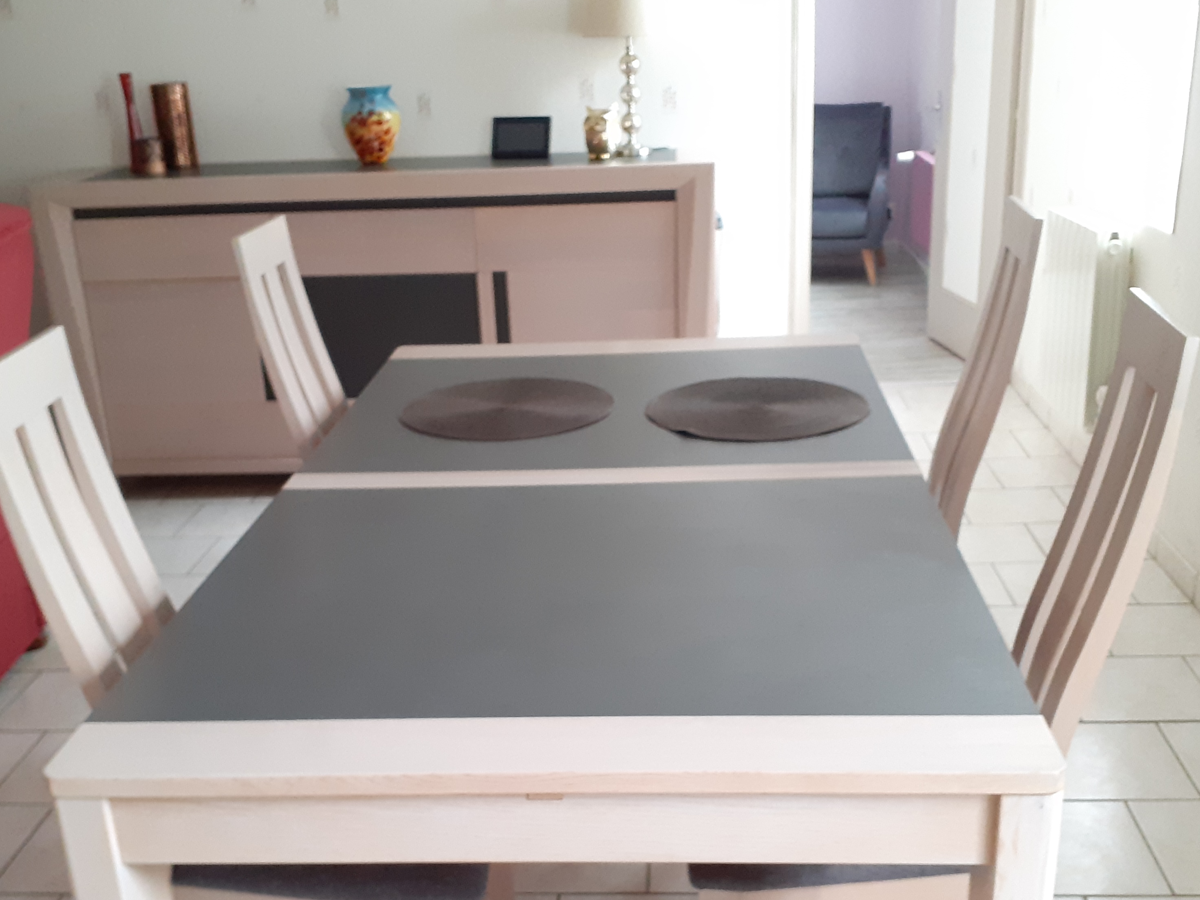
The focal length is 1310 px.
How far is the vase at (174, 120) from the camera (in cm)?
419.1
